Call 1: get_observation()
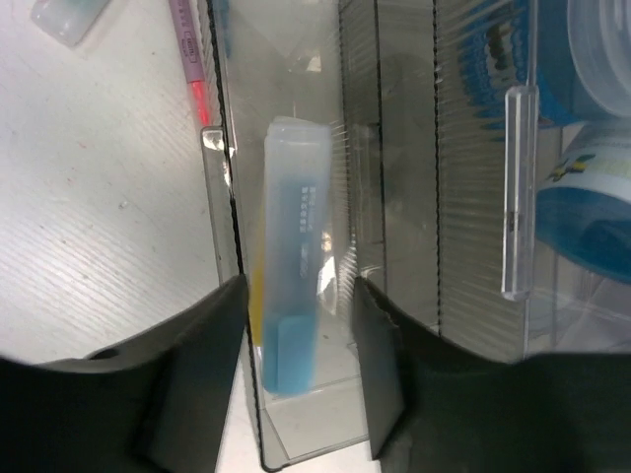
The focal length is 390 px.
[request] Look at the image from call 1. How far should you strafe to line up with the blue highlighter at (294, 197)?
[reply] 4 mm to the left
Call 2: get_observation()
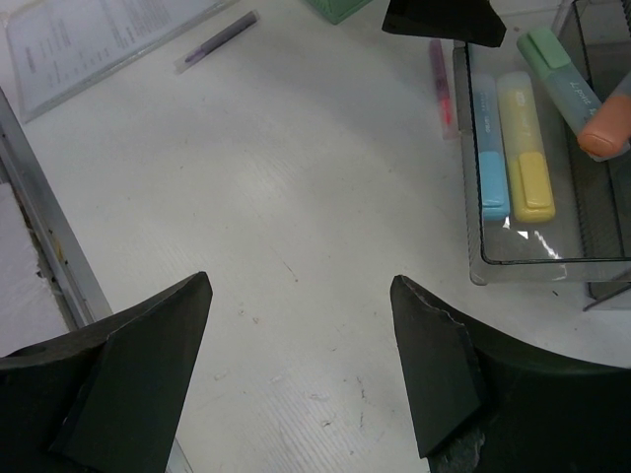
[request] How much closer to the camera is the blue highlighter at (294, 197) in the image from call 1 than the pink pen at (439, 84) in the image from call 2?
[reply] 204 mm
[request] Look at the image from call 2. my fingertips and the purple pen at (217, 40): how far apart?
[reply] 424 mm
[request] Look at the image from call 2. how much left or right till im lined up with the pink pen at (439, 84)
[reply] 126 mm to the right
